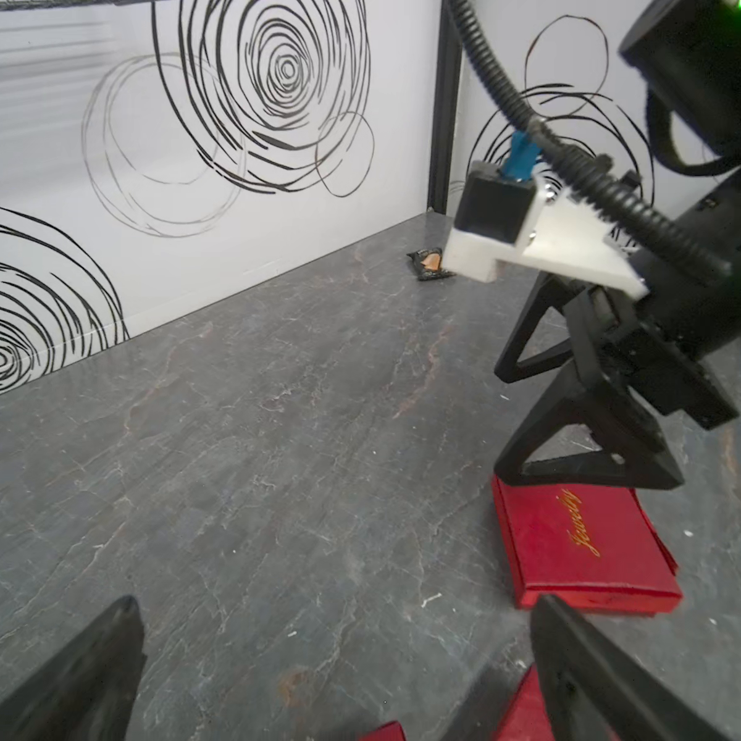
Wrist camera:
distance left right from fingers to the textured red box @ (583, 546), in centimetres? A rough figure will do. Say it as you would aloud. Right: fifteen centimetres
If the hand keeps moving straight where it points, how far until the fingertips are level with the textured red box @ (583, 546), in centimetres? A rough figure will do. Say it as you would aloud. Twelve centimetres
